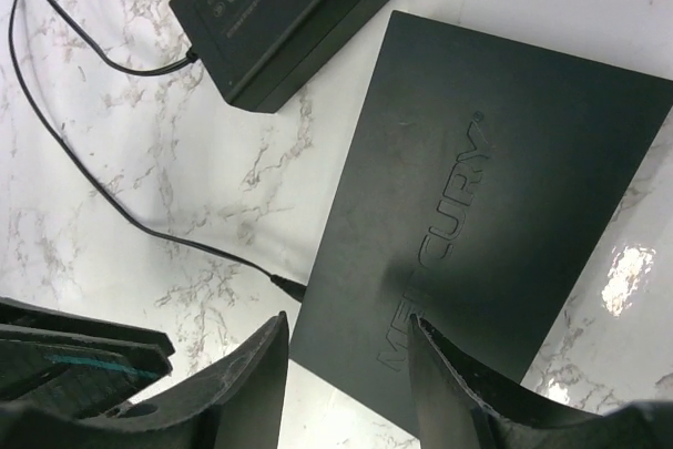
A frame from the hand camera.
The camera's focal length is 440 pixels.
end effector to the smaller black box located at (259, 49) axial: 10 centimetres
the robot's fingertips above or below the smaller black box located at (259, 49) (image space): Below
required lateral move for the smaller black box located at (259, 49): Left
